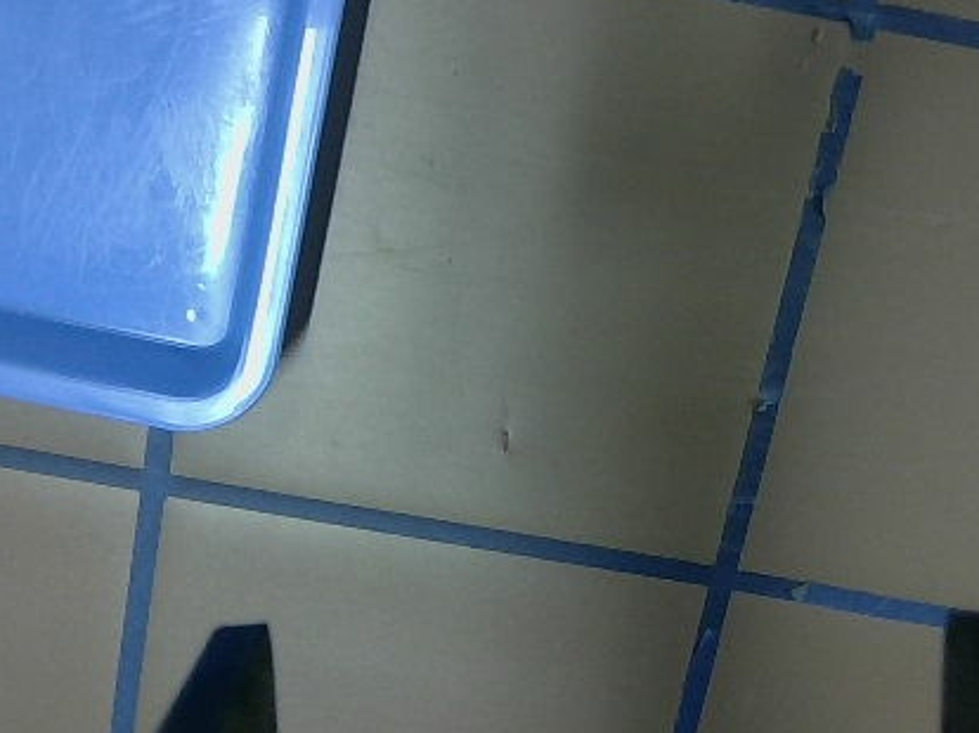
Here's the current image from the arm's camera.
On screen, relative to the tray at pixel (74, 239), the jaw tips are lower.
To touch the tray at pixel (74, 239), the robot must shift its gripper 18.7 cm to the left, 3.1 cm up and 27.2 cm forward.
